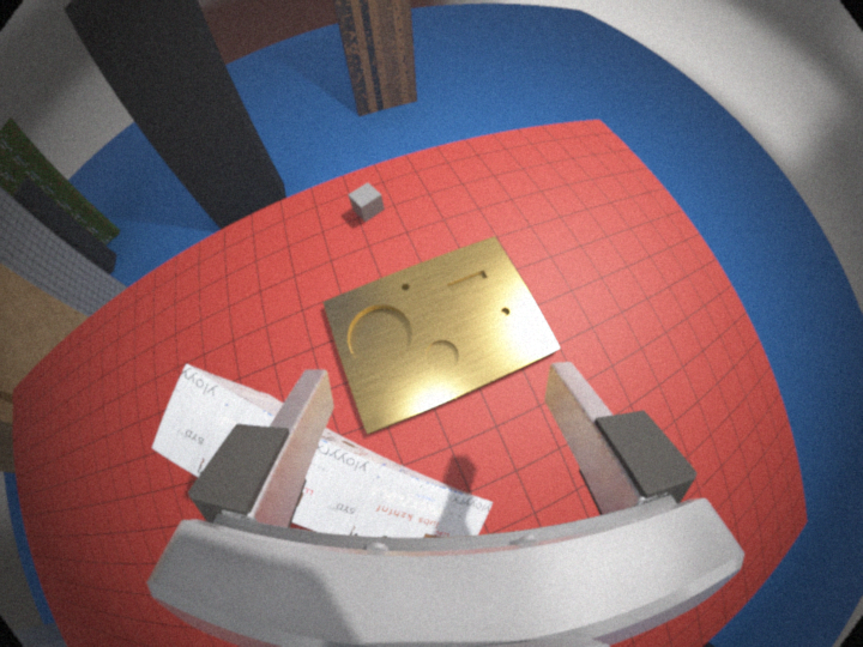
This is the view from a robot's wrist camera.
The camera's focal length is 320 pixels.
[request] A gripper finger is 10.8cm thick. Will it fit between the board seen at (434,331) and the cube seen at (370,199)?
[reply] no
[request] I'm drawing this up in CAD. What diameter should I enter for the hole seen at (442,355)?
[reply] 2.4cm
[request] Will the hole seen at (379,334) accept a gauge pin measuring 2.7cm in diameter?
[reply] yes
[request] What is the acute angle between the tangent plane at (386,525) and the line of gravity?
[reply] 62 deg
